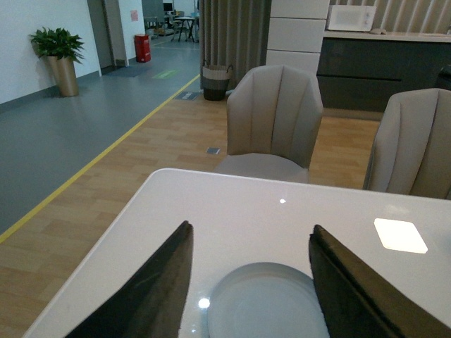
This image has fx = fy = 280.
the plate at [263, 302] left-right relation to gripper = right
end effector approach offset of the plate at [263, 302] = 0.216 meters
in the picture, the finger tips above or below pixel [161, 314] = above
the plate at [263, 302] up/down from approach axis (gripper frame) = down: 0.347 meters
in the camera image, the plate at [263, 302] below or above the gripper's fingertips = below
